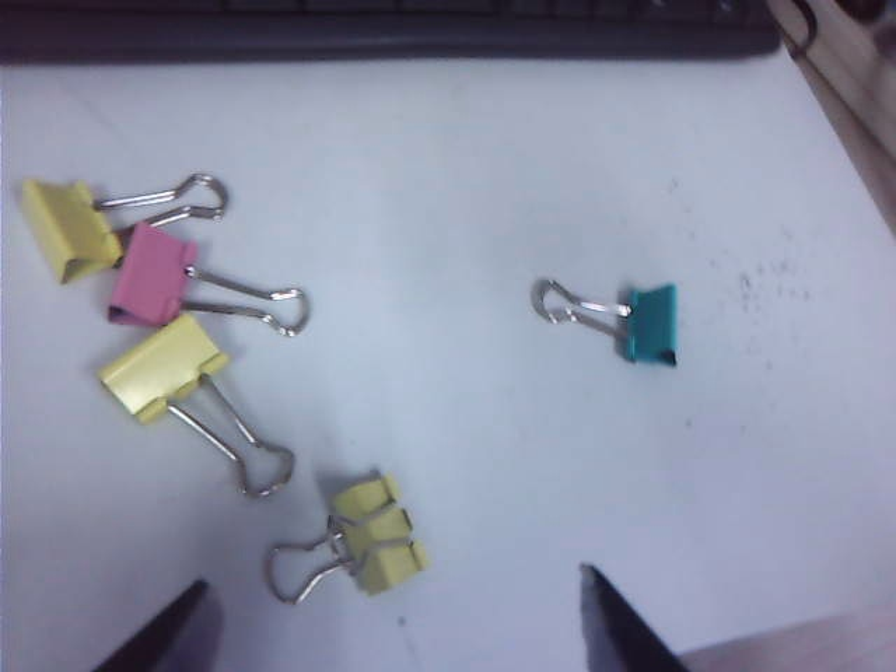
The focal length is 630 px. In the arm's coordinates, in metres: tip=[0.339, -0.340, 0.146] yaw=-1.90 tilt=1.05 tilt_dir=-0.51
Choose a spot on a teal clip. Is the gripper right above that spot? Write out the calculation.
Teal clip: pixel (650, 322)
Where the gripper would land: (329, 629)
Error right in the picture ≈ 0.091 m
Error up in the picture ≈ 0.096 m
Picture right, in the arm's axes = (cos(yaw), sin(yaw)) = (cos(-1.90), sin(-1.90)) = (-0.323, -0.946)
Picture up, in the arm's axes = (-sin(yaw), cos(yaw)) = (0.946, -0.323)
Move = error right * picture right + error up * picture up = 0.091 * (-0.323, -0.946) + 0.096 * (0.946, -0.323) = (0.061, -0.117) m
Goal = tip + move = (0.339, -0.340) + (0.061, -0.117) = (0.400, -0.457) m
Distance to move = sqrt(0.061^2 + (-0.117)^2) = 0.132 m
Lined up (within 0.02 m)? 0.132 >= 0.02, so no
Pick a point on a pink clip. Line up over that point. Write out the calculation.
Pink clip: pixel (156, 275)
Where the gripper would land: (329, 629)
Error right in the picture ≈ -0.055 m
Error up in the picture ≈ 0.078 m
Picture right, in the arm's axes = (cos(yaw), sin(yaw)) = (cos(-1.90), sin(-1.90)) = (-0.323, -0.946)
Picture up, in the arm's axes = (-sin(yaw), cos(yaw)) = (0.946, -0.323)
Move = error right * picture right + error up * picture up = -0.055 * (-0.323, -0.946) + 0.078 * (0.946, -0.323) = (0.092, 0.027) m
Goal = tip + move = (0.339, -0.340) + (0.092, 0.027) = (0.431, -0.313) m
Distance to move = sqrt(0.092^2 + 0.027^2) = 0.096 m
Already lined up (within 0.02 m)? 0.096 >= 0.02, so no
